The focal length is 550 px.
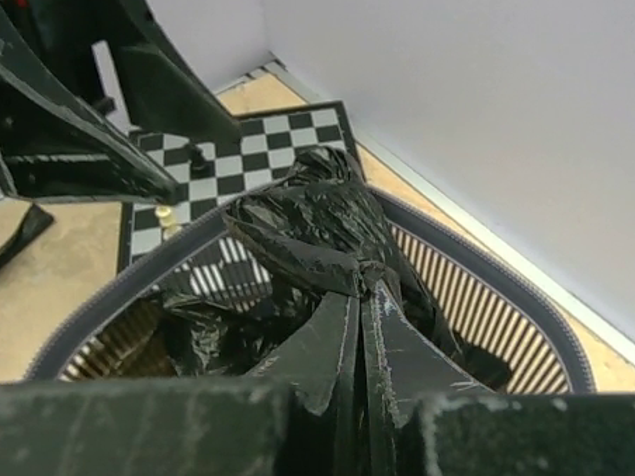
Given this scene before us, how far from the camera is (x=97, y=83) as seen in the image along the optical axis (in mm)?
332

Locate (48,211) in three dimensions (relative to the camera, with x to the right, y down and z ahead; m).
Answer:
(-0.357, -0.036, 0.765)

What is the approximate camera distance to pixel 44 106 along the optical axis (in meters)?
0.248

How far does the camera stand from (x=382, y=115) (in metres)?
0.788

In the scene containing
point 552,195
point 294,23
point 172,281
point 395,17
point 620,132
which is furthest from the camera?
point 294,23

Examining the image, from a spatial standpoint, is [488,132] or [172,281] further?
[488,132]

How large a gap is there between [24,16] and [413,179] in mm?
558

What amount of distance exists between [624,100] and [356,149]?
376mm

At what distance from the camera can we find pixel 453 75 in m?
0.627

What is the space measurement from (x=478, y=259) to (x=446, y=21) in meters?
0.377

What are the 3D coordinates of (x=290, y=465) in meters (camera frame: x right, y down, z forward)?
(-0.002, 0.017, 0.042)

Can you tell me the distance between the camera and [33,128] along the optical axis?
0.865ft

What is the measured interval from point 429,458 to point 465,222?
0.698 m

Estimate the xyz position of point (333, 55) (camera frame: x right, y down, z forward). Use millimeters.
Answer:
(24, -270, 810)

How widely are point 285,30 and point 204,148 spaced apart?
0.836ft

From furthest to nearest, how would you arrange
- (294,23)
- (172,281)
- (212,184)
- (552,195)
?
(294,23) > (212,184) > (552,195) > (172,281)

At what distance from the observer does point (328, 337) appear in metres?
0.099

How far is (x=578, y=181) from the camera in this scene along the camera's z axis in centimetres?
55.2

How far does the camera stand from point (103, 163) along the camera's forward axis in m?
0.265

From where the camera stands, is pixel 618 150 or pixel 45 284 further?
pixel 45 284

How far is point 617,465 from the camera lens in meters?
0.030

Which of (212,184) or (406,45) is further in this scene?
(212,184)

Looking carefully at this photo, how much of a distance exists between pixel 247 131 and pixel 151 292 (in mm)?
511
